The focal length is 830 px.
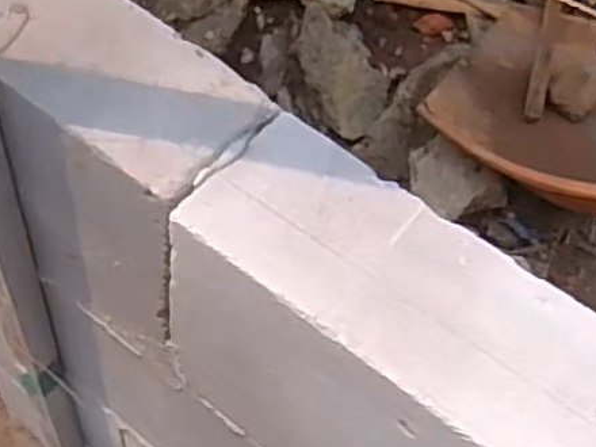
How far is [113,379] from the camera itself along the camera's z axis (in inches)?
27.24

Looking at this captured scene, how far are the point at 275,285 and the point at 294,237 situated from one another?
3.1 cm

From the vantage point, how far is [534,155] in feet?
4.772

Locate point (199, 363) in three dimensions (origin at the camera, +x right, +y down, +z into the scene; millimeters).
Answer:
(-66, 93, 544)

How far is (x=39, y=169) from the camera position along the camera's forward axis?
52.4 cm

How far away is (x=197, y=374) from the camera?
557mm

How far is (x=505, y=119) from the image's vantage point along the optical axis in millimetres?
1399

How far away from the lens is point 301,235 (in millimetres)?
435

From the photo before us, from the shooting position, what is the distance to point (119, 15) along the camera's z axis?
498mm

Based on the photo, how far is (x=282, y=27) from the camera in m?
1.423

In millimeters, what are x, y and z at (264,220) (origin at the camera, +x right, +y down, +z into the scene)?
(-18, -1, 437)

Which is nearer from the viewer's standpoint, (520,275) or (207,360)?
(520,275)

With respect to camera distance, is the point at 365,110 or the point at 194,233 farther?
the point at 365,110

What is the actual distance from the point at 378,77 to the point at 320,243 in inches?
41.73

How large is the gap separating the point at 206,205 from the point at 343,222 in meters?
0.072

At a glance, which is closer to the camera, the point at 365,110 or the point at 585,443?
the point at 585,443

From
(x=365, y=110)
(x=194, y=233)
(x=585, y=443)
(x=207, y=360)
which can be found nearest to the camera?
(x=585, y=443)

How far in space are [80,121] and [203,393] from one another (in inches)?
8.51

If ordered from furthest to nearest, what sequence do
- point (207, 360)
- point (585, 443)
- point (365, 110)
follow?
point (365, 110) → point (207, 360) → point (585, 443)

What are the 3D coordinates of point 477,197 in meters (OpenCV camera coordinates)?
(0.281, -0.039, 1.361)

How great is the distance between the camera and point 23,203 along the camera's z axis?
22.33 inches

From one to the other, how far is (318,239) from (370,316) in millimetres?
51

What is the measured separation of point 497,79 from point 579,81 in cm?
14.7
